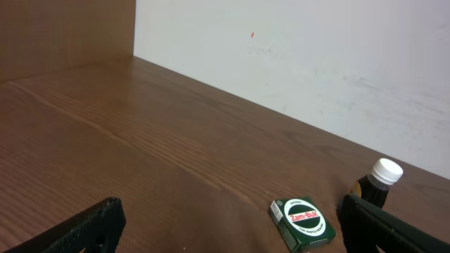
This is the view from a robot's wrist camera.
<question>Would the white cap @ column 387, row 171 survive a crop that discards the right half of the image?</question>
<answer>no</answer>
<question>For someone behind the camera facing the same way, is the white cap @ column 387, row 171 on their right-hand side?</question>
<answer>yes</answer>
